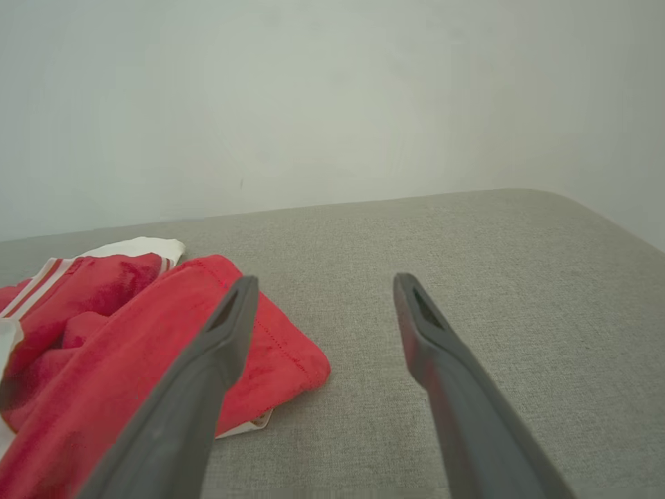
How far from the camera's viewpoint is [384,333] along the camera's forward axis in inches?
9.27

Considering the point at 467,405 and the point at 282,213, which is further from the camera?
the point at 282,213

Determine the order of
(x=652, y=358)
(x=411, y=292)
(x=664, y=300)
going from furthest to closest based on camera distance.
(x=664, y=300)
(x=652, y=358)
(x=411, y=292)

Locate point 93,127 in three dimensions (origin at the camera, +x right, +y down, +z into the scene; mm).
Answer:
(-403, -205, 581)

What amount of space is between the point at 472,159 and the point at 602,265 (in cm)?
35.9

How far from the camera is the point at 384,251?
0.33 m

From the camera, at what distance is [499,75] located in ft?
1.80

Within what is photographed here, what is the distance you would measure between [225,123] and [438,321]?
1.909 feet

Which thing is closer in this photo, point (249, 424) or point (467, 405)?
point (467, 405)

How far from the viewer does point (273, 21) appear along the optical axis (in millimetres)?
522

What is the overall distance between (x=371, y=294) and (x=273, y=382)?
11.7cm

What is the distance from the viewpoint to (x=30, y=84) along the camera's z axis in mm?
551

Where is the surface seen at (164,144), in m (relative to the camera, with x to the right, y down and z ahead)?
(-0.288, -0.179, 0.594)

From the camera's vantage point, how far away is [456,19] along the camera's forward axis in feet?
1.71

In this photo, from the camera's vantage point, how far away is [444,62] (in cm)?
54.4

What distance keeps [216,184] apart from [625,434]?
2.059 ft

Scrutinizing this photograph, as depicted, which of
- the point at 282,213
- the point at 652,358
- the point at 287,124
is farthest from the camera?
the point at 287,124

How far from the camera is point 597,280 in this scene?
270mm

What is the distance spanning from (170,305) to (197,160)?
0.46 m

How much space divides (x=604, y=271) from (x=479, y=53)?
41.4cm

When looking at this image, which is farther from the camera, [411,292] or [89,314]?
[89,314]

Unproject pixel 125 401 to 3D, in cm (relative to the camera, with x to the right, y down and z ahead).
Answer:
(-10.5, 7.7, 16.4)

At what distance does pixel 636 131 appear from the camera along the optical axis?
0.58 m
